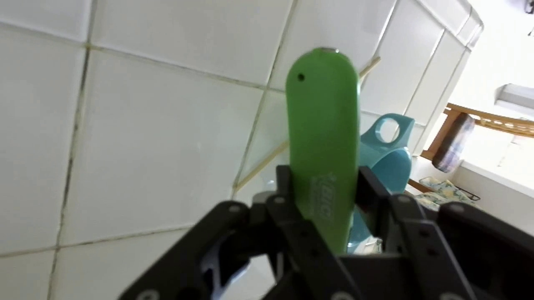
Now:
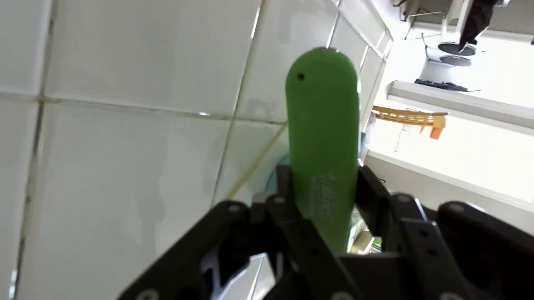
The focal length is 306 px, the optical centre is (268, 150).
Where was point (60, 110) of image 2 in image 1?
[102, 58]
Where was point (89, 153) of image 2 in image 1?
[126, 98]
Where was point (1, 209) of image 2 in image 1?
[55, 130]
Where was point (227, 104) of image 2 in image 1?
[261, 73]
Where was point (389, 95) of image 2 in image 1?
[498, 100]
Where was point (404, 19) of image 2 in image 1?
[530, 10]
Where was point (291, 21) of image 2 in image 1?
out of view
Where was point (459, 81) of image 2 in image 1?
out of view
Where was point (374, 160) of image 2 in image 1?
[469, 173]
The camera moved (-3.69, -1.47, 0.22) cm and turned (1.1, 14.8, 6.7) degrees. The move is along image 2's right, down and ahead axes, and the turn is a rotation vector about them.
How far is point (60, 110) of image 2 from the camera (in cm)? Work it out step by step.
In image 1: (102, 58)
Lens distortion: small
With the camera's turn undone = (102, 58) rotated by (-1.1, -14.8, -6.7) degrees = (-31, 75)
Disparity in x = -31 - 60 = -91 px
Pixels from centre = -31 - 268 = -299 px
Depth = (focal length * move right - pixels from centre * move ahead) / disparity = (306 * (-3.69) - (-299) * 0.22) / (-91) = (-1129.14 - (-65.78)) / (-91) = -1063.36 / (-91) = 11.7 cm
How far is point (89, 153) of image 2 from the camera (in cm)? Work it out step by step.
In image 1: (126, 98)
Lens distortion: small
With the camera's turn undone = (126, 98) rotated by (-1.1, -14.8, -6.7) degrees = (9, 120)
Disparity in x = 9 - 89 = -80 px
Pixels from centre = 9 - 268 = -259 px
Depth = (focal length * move right - pixels from centre * move ahead) / disparity = (306 * (-3.69) - (-259) * 0.22) / (-80) = (-1129.14 - (-56.98)) / (-80) = -1072.16 / (-80) = 13.4 cm
